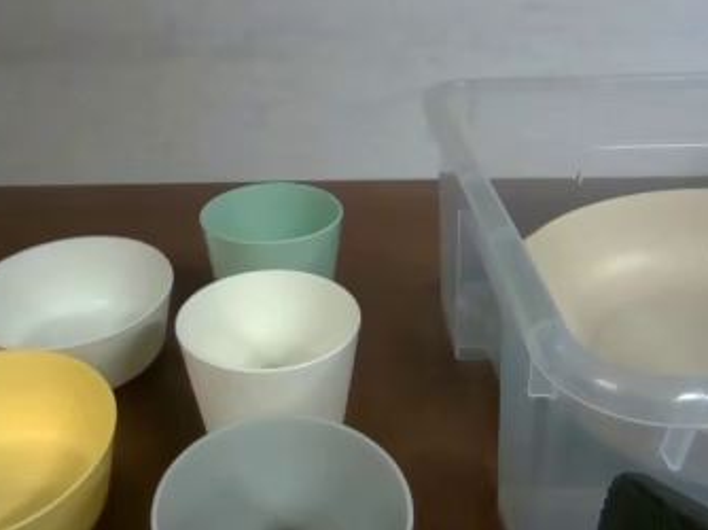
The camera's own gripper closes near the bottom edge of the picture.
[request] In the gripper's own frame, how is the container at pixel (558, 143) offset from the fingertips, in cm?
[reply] 16.1 cm to the right, 3.7 cm down and 32.1 cm forward
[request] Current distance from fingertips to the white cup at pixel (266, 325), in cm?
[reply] roughly 23.6 cm
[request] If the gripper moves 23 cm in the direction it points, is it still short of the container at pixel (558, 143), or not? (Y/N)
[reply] Y
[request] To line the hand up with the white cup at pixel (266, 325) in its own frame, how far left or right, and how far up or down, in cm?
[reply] 0.7 cm to the left and 9.7 cm down
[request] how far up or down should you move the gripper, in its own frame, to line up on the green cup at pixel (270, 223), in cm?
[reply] 8.3 cm down
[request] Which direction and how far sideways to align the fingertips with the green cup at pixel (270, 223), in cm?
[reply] 0.7 cm to the left
